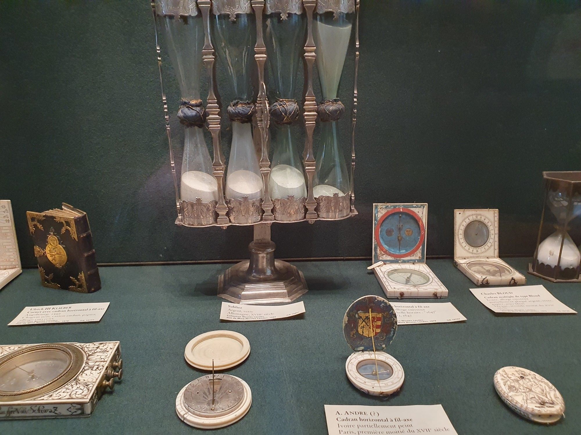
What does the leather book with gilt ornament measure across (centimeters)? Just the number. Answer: 5.6
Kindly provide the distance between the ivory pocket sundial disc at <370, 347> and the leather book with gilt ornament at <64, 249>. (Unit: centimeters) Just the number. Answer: 29.9
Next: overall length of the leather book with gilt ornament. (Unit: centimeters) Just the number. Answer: 8.4
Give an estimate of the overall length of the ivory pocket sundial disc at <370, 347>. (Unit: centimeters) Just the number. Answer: 7.5
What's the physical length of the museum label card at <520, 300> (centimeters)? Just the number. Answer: 9.8
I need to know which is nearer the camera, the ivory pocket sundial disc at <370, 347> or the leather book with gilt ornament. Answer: ivory pocket sundial disc
